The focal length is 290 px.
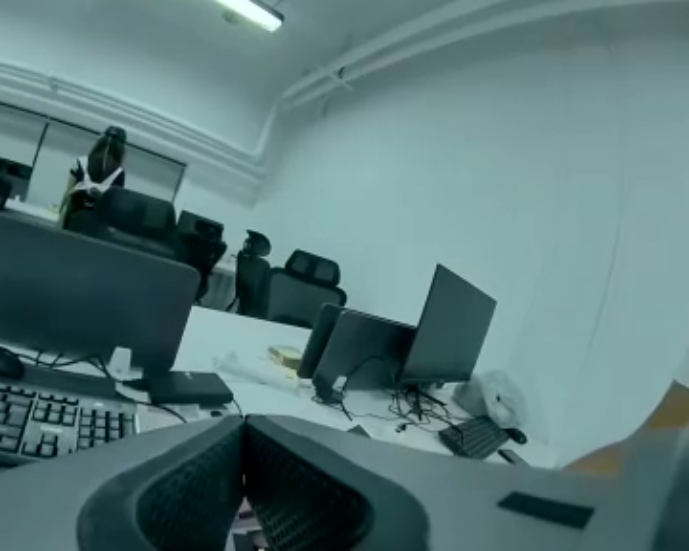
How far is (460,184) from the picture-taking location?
1.822 metres

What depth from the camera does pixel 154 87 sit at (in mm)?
2292

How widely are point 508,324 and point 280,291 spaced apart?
1279 mm

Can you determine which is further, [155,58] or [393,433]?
[155,58]

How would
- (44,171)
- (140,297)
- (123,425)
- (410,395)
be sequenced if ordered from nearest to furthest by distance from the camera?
1. (123,425)
2. (140,297)
3. (410,395)
4. (44,171)

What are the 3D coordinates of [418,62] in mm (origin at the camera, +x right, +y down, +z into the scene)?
(734, -1770, 2246)

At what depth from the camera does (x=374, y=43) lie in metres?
1.943

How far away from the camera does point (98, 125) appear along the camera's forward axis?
7.237 feet

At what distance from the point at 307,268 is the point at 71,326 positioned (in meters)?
1.519

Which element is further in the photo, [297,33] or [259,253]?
[297,33]

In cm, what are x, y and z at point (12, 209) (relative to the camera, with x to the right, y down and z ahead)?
(-291.2, -64.4, 145.5)

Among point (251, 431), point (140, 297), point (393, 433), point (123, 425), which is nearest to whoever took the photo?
point (251, 431)

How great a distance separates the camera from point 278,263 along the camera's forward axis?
9.710ft

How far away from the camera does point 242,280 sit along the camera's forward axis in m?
2.131

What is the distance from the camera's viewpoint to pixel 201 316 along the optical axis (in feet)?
3.383

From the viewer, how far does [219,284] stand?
3.298m

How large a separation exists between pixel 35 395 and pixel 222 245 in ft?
8.428

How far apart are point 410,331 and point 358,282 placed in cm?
119.2

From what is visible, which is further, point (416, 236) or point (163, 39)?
point (163, 39)

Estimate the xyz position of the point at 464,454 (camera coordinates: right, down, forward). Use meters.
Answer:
(0.353, 0.475, 0.750)

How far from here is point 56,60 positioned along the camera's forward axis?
1.539 metres

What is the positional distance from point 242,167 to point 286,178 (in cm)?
63.7

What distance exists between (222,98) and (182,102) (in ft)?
1.562
